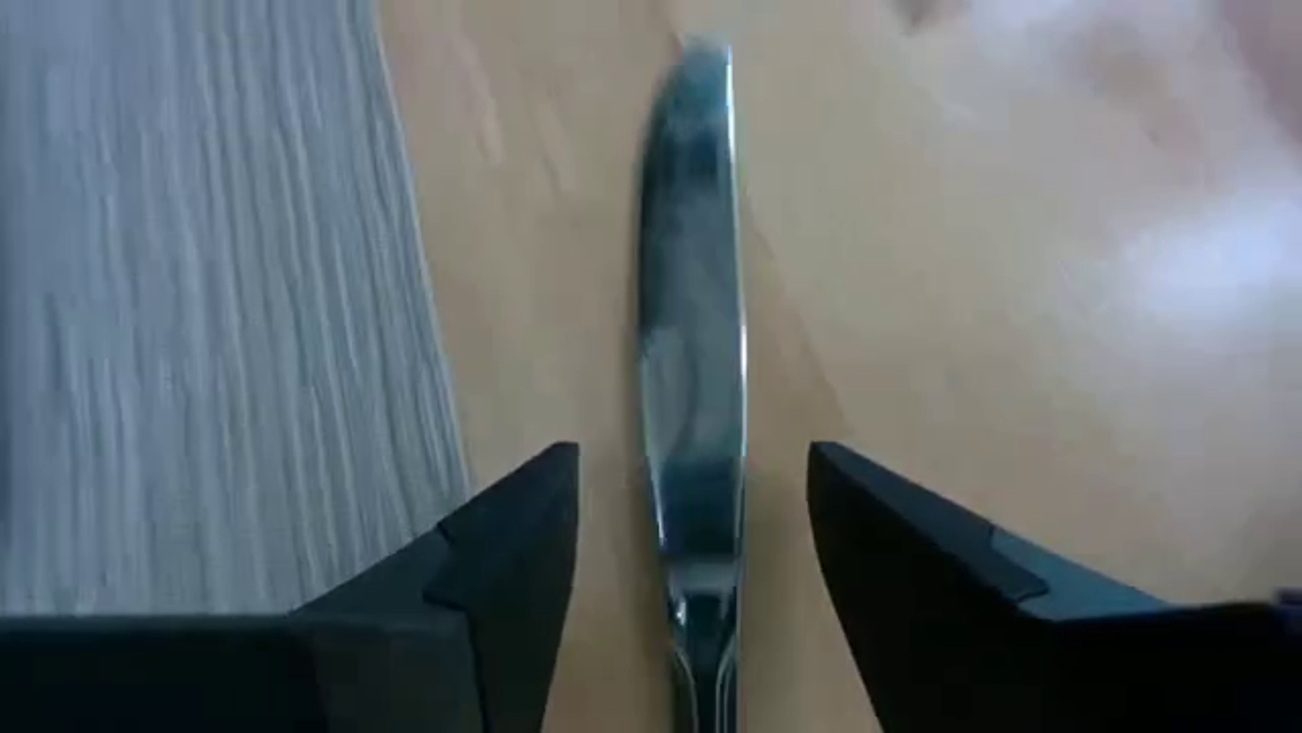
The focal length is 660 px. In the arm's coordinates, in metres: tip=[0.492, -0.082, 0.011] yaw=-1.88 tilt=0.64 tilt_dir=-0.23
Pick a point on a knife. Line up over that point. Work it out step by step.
Knife: at (688, 349)
Where the gripper would land: (712, 487)
Error right in the picture ≈ -0.004 m
Error up in the picture ≈ 0.027 m
Picture right, in the arm's axes = (cos(yaw), sin(yaw)) = (cos(-1.88), sin(-1.88)) = (-0.304, -0.953)
Picture up, in the arm's axes = (-sin(yaw), cos(yaw)) = (0.953, -0.304)
Move = error right * picture right + error up * picture up = -0.004 * (-0.304, -0.953) + 0.027 * (0.953, -0.304) = (0.027, -0.004) m
Goal = tip + move = (0.492, -0.082) + (0.027, -0.004) = (0.519, -0.086) m
Length of the move = sqrt(0.027^2 + (-0.004)^2) = 0.027 m
Already lined up (within 0.02 m)? 0.027 >= 0.02, so no
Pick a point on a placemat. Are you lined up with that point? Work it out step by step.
Placemat: at (194, 286)
Where the gripper would land: (712, 487)
Error right in the picture ≈ -0.108 m
Error up in the picture ≈ 0.041 m
Picture right, in the arm's axes = (cos(yaw), sin(yaw)) = (cos(-1.88), sin(-1.88)) = (-0.304, -0.953)
Picture up, in the arm's axes = (-sin(yaw), cos(yaw)) = (0.953, -0.304)
Move = error right * picture right + error up * picture up = -0.108 * (-0.304, -0.953) + 0.041 * (0.953, -0.304) = (0.072, 0.090) m
Goal = tip + move = (0.492, -0.082) + (0.072, 0.090) = (0.564, 0.008) m
Length of the move = sqrt(0.072^2 + 0.090^2) = 0.115 m
Lined up (within 0.02 m)? 0.115 >= 0.02, so no
